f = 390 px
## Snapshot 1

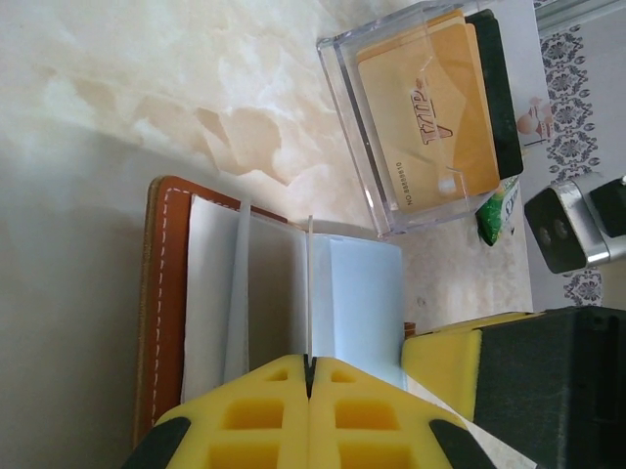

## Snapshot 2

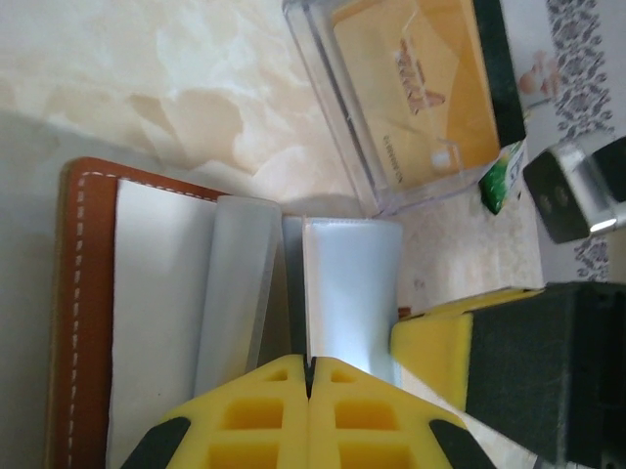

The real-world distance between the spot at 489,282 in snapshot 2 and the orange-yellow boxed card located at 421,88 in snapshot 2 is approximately 9.1 inches.
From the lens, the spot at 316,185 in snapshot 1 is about 6.7 inches away.
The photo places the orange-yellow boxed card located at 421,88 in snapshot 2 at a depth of 6.9 inches.
